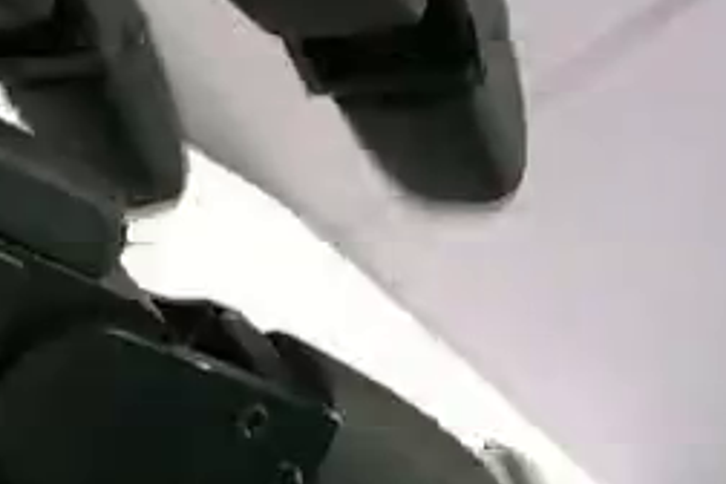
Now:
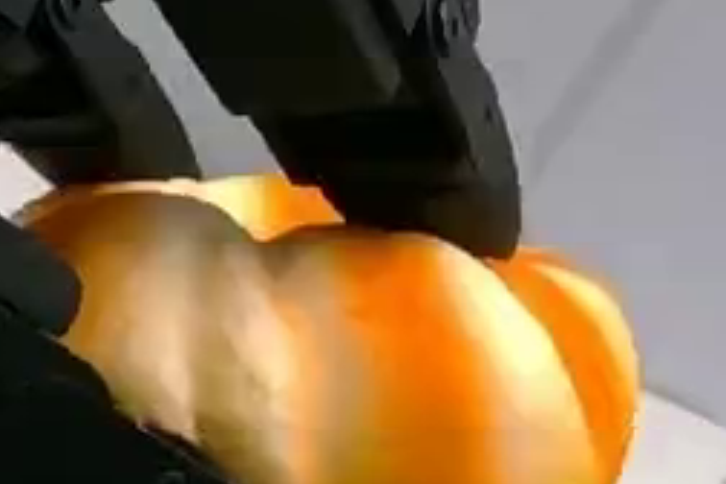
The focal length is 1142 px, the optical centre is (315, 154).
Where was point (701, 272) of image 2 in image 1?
[528, 279]
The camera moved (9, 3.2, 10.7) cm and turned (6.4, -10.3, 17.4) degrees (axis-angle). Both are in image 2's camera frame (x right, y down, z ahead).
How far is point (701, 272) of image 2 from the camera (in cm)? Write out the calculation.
Same point in image 1: (528, 279)
Lens distortion: small
Without the rotation = (528, 279) rotated by (-6.4, 10.3, -17.4) degrees = (803, 312)
Shift in x = 803 − 701 = 102 px
Pixels from centre = 803 − 315 = 488 px
Depth = (focal length × move right − pixels from centre × move ahead) ÷ shift = (1142 × 9 − 488 × 10.7) ÷ 102 = (10278 − 5221.6) ÷ 102 = 5056.4 ÷ 102 = 49.6 cm
